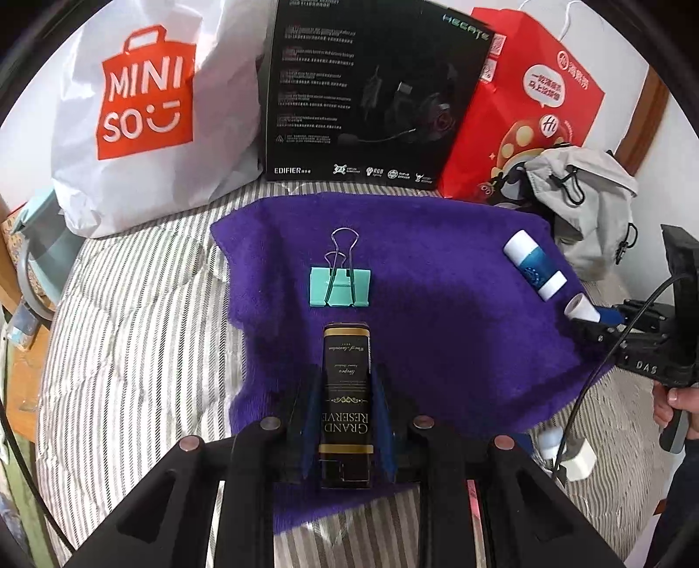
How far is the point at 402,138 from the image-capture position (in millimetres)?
247

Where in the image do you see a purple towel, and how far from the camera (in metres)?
(437, 306), 0.205 metres

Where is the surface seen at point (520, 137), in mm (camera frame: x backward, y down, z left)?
(-221, -196, -208)

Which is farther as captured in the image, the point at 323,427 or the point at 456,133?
the point at 456,133

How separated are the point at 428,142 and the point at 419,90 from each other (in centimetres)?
6.7

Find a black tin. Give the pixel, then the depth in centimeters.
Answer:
[346, 406], 11.0 centimeters

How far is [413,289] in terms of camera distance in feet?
0.691

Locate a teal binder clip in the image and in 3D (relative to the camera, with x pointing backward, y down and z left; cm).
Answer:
(340,286), at (-18.4, -1.1, 0.4)

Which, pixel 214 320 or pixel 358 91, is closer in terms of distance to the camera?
pixel 214 320

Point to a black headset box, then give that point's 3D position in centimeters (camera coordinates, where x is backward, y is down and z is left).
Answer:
[371,92], at (-19.8, -20.2, -2.6)

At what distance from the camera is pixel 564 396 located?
168mm

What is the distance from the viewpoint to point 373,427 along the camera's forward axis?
10.5cm

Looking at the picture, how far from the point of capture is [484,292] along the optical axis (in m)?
0.224

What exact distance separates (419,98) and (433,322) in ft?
0.729

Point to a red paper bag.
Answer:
(533,101)

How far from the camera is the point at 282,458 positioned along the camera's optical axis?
0.215 feet

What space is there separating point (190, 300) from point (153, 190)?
107 mm

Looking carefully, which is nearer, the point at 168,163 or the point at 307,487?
the point at 307,487

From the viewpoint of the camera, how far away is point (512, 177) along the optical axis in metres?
0.272

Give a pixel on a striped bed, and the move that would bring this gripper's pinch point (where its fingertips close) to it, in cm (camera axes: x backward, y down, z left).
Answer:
(131, 328), offset (-2.7, -1.5, 16.4)

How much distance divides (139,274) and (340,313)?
7.07 inches

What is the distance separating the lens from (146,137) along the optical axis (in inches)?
5.01

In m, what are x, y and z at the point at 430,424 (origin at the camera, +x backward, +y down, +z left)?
(-0.074, 0.037, -0.026)
